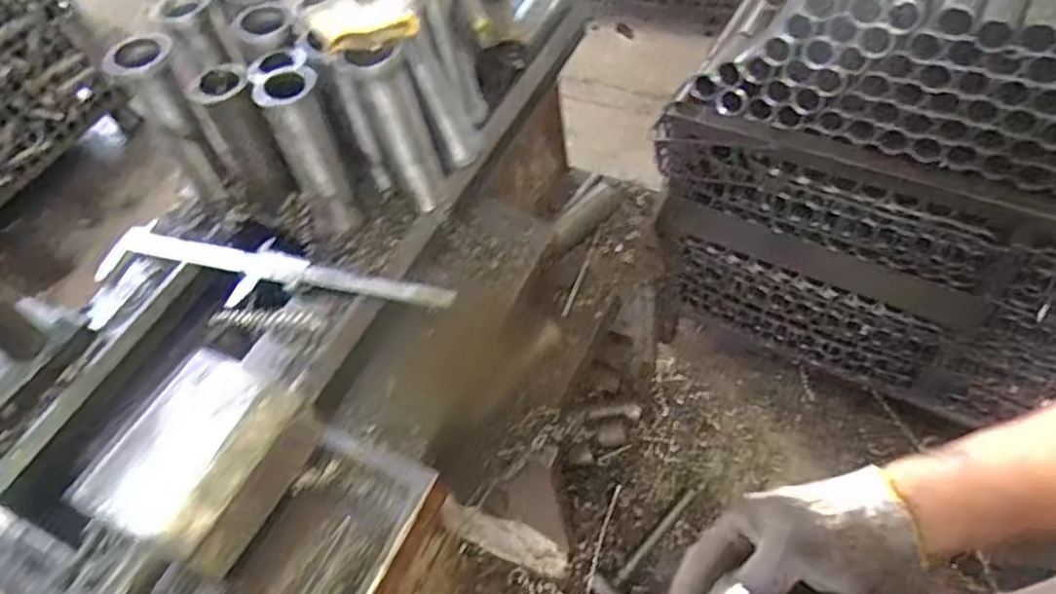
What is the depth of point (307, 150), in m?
0.734
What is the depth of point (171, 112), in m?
0.780
